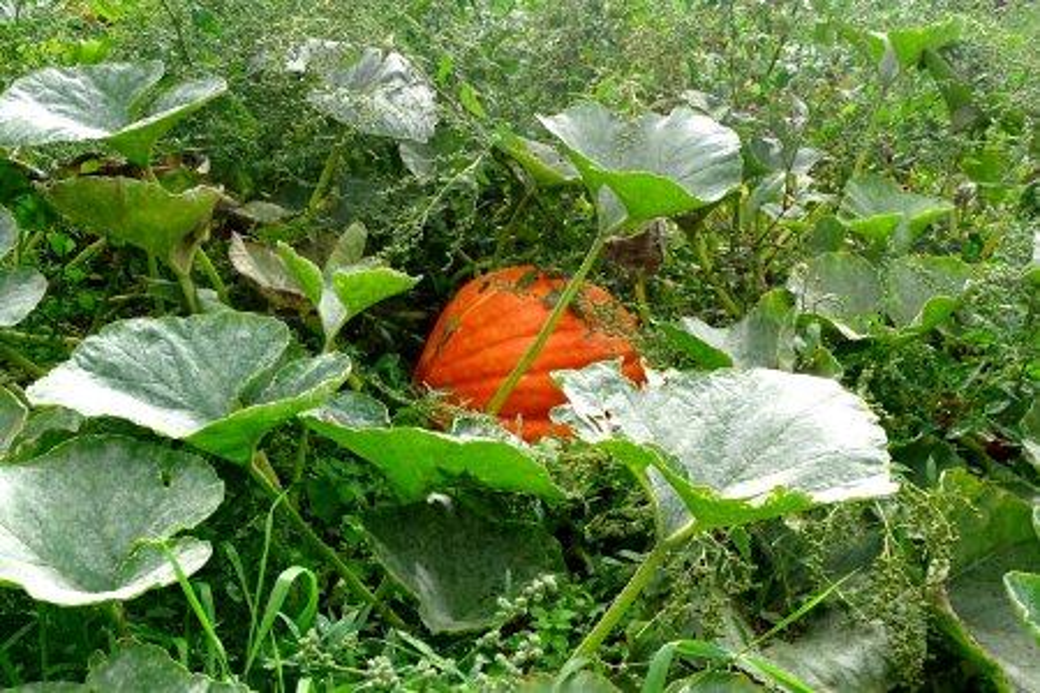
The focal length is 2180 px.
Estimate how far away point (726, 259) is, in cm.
295.0
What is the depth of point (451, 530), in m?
2.34
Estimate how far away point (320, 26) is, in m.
2.77
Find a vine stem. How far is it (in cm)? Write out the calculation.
Pixel: (548, 324)
Edges: (491, 414), (608, 229)
Apparent span = sqrt((608 - 491)**2 + (414 - 229)**2) = 219 px
Physical span ~ 25.6 cm
Distance = focal length * physical span / apparent span = 2180 * 25.6 / 219 = 254.8 cm
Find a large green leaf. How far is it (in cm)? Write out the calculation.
Pixel: (733, 440)
Edges: (553, 414), (888, 463)
Apparent span = sqrt((888 - 553)**2 + (463 - 414)**2) = 339 px
Physical span ~ 32.6 cm
Distance = focal length * physical span / apparent span = 2180 * 32.6 / 339 = 209.6 cm
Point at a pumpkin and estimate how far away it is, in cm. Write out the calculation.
Pixel: (509, 336)
Edges: (419, 361), (634, 326)
Apparent span = sqrt((634 - 419)**2 + (361 - 326)**2) = 218 px
Physical span ~ 27.7 cm
Distance = focal length * physical span / apparent span = 2180 * 27.7 / 218 = 277.0 cm
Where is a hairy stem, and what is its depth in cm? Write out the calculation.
Pixel: (622, 601)
Edges: (576, 659), (669, 544)
Apparent span = sqrt((669 - 576)**2 + (659 - 544)**2) = 148 px
Physical span ~ 14.1 cm
Distance = focal length * physical span / apparent span = 2180 * 14.1 / 148 = 207.7 cm
